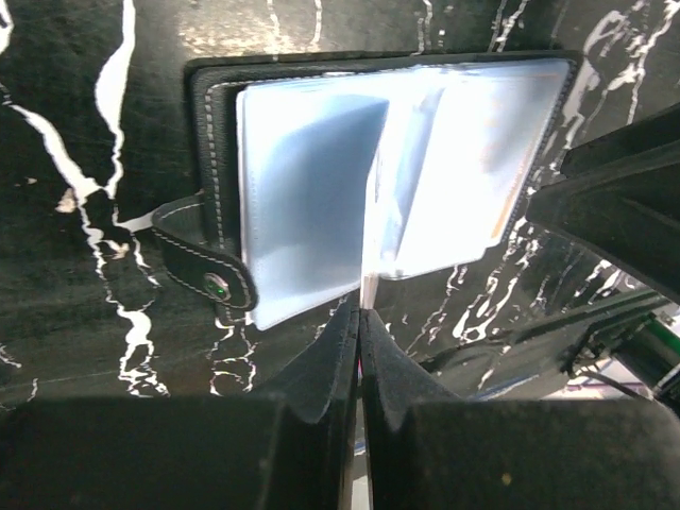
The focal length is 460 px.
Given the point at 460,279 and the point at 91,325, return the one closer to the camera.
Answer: The point at 91,325
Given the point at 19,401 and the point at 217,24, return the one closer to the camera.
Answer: The point at 217,24
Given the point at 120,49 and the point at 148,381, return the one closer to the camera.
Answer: The point at 120,49
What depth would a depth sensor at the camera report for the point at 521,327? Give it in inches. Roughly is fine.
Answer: 14 inches
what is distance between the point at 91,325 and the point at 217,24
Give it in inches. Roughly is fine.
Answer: 4 inches
